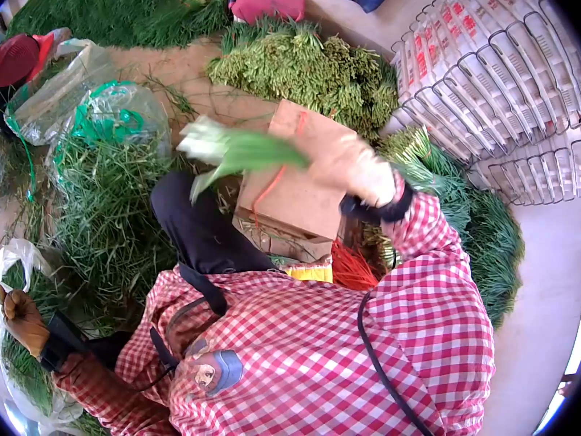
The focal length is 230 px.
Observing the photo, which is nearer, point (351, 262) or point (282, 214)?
point (282, 214)

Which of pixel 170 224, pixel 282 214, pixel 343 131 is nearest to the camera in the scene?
pixel 170 224

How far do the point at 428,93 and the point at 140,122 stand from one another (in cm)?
103.9

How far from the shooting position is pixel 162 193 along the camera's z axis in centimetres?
34.4

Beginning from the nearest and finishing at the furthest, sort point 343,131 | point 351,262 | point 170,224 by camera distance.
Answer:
1. point 170,224
2. point 343,131
3. point 351,262

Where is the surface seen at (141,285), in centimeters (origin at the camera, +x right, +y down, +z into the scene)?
(-44.4, 21.0, 54.8)

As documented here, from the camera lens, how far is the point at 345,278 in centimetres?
79.4

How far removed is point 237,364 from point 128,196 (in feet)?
1.806

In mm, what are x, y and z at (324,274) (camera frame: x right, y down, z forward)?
(90, 151, 582)

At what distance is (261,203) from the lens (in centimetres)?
54.5

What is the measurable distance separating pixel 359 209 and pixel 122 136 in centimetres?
64.4

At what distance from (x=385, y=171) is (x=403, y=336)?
0.184 metres

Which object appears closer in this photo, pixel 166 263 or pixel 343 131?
pixel 166 263

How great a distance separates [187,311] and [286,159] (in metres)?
0.280

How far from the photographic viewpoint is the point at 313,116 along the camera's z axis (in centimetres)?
62.9

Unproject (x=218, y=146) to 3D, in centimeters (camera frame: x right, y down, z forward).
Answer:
(-10.2, -10.2, 29.7)

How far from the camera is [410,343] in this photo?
0.143 meters

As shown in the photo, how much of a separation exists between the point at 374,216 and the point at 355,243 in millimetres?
645

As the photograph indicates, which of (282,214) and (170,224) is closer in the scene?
(170,224)

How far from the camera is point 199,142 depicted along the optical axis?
0.988 ft

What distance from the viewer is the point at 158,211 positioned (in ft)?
1.158

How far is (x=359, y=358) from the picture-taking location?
0.496 feet

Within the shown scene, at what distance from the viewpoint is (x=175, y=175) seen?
13.47 inches
